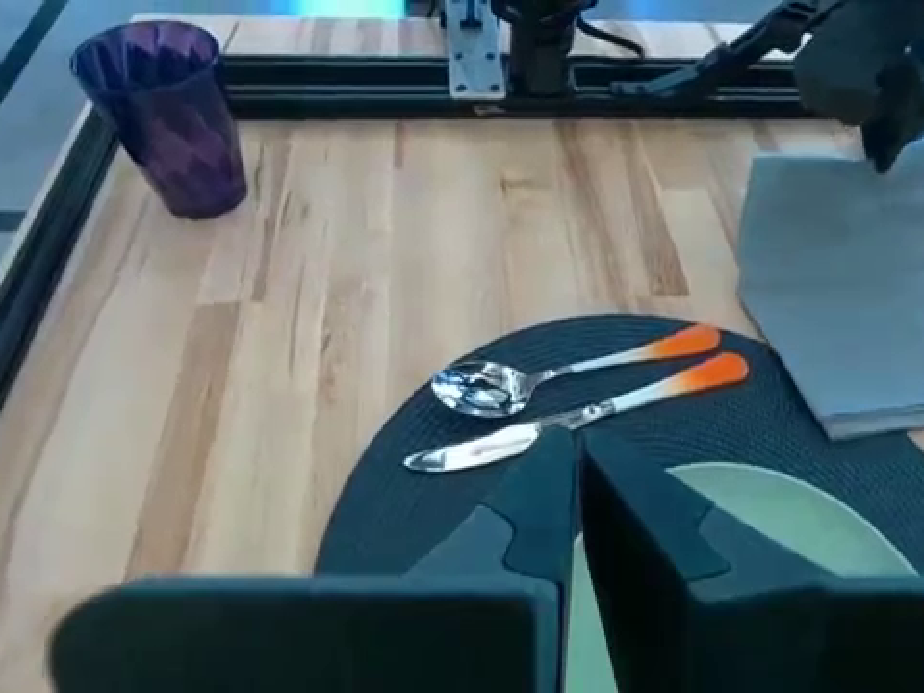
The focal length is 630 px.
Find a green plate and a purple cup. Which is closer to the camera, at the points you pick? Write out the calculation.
Green plate: at (782, 518), depth ≈ 34.8 cm
Purple cup: at (162, 112), depth ≈ 38.5 cm
Depths: 34.8 < 38.5
Closer to the camera: green plate
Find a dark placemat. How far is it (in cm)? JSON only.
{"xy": [389, 505], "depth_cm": 34.4}
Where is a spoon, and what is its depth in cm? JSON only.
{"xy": [570, 366], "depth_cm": 41.0}
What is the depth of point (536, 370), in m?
0.407
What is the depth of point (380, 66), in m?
0.548
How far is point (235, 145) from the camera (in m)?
0.445
